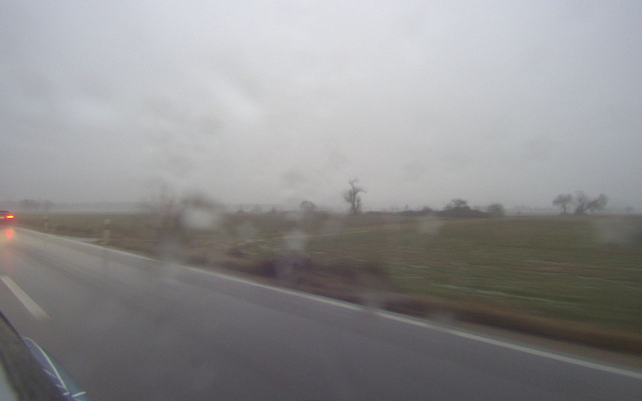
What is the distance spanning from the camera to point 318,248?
21.4 meters

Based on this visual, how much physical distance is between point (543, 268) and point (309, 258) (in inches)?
424

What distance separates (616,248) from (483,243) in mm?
7762

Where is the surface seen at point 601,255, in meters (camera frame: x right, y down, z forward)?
(15.77, 2.99, 18.41)

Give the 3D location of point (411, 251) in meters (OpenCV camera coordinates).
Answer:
(5.95, 3.15, 20.85)

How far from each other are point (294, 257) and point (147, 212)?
9111mm

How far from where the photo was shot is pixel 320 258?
58.9ft

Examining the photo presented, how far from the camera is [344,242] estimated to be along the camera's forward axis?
2558cm

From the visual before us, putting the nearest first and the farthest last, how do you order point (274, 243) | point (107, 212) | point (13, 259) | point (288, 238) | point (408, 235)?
point (13, 259) → point (107, 212) → point (274, 243) → point (288, 238) → point (408, 235)

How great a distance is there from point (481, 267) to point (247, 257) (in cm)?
1101

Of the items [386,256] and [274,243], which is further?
[274,243]

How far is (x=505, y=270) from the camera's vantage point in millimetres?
13368

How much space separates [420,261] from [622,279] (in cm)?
750

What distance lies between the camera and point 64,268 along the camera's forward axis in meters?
8.53

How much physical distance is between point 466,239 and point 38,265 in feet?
95.9

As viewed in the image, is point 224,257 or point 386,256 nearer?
point 224,257

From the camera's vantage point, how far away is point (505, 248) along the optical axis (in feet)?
71.0

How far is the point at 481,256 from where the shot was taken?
59.8ft

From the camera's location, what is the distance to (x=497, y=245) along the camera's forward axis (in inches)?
953

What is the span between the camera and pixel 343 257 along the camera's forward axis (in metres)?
18.5

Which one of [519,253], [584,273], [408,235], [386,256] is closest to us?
[584,273]

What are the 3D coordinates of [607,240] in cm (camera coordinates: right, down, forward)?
(2488, 340, 2848)

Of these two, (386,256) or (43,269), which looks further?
(386,256)
